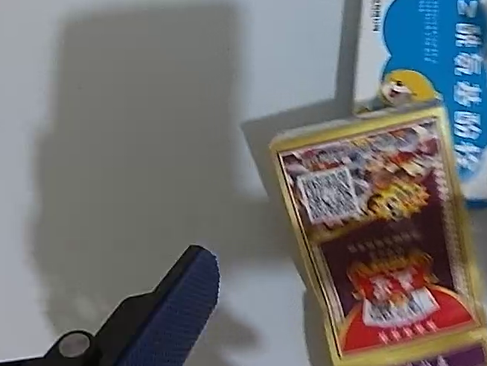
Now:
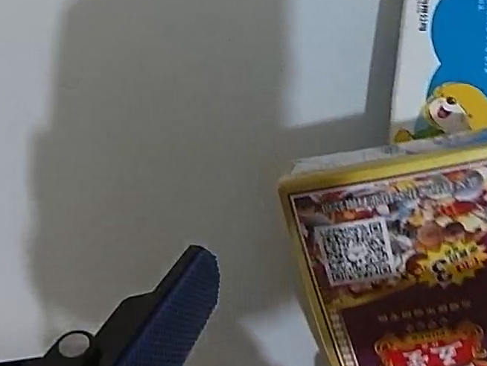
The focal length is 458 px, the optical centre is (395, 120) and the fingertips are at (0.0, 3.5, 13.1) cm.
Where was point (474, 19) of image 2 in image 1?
[416, 20]
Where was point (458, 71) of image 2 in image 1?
[404, 61]
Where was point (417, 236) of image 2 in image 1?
[373, 180]
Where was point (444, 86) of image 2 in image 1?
[393, 73]
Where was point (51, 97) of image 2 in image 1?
[51, 102]
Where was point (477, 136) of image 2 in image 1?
[417, 106]
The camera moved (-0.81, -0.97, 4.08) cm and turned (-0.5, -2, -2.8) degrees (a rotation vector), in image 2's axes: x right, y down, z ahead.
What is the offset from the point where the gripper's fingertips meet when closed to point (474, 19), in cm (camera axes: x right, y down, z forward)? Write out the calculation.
In image 1: (416, 20)
Lens distortion: small
With the camera's turn undone = (416, 20) rotated by (0.5, 2, 2.8) degrees = (437, 17)
Disparity in x = 437 - 474 = -37 px
Pixels from centre = 437 - 395 = 42 px
Depth = (focal length · move right - pixels from centre · move ahead) / disparity = (458 · (-0.81) - 42 · 4.08) / (-37) = (-370.98 - 171.36) / (-37) = -542.34 / (-37) = 14.7 cm
Right of the camera = (x - centre x) · depth / focal length = (474 - 395) · 14.7 / 458 = 2.5 cm
Down from the camera = (y - centre y) · depth / focal length = (19 - 120) · 14.7 / 458 = -3.2 cm
Offset = (right, down, depth) - fingertips = (2.5, -3.2, 14.7) - (0.0, 3.5, 13.1) = (2.5, -6.7, 1.6) cm
Between the fingers? no
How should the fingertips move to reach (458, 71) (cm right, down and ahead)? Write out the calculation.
In image 1: (404, 61)
Lens distortion: small
With the camera's turn undone = (404, 61) rotated by (0.5, 2, 2.8) degrees = (423, 58)
Disparity in x = 423 - 458 = -35 px
Pixels from centre = 423 - 395 = 28 px
Depth = (focal length · move right - pixels from centre · move ahead) / disparity = (458 · (-0.81) - 28 · 4.08) / (-35) = (-370.98 - 114.24) / (-35) = -485.22 / (-35) = 13.9 cm
Right of the camera = (x - centre x) · depth / focal length = (458 - 395) · 13.9 / 458 = 1.9 cm
Down from the camera = (y - centre y) · depth / focal length = (71 - 120) · 13.9 / 458 = -1.5 cm
Offset = (right, down, depth) - fingertips = (1.9, -1.5, 13.9) - (0.0, 3.5, 13.1) = (1.9, -5.0, 0.8) cm
Between the fingers? no
